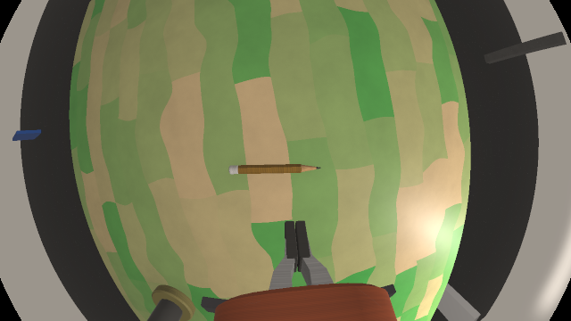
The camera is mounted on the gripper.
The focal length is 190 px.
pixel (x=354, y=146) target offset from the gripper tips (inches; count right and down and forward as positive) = (+3.5, -0.1, +4.9)
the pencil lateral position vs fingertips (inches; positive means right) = -0.8
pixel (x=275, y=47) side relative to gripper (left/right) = left
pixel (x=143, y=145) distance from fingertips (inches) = 9.7
